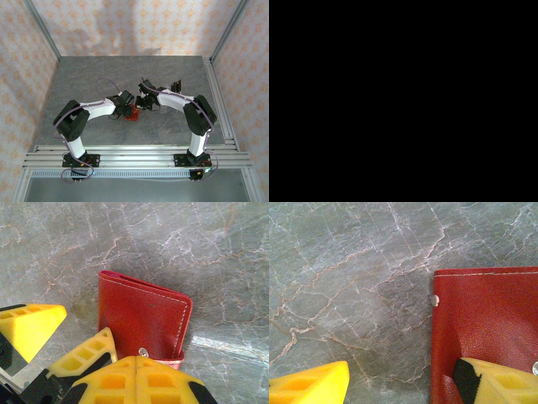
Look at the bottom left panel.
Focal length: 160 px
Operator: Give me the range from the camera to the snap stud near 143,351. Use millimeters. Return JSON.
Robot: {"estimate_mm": 126}
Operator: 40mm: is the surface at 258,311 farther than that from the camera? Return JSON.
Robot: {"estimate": true}
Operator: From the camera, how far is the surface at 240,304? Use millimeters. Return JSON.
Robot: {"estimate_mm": 99}
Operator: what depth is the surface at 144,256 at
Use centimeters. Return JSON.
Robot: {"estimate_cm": 12.1}
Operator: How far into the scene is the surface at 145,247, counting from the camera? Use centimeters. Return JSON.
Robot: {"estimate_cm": 11.9}
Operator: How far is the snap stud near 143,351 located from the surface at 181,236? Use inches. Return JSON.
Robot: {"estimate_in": 3.4}
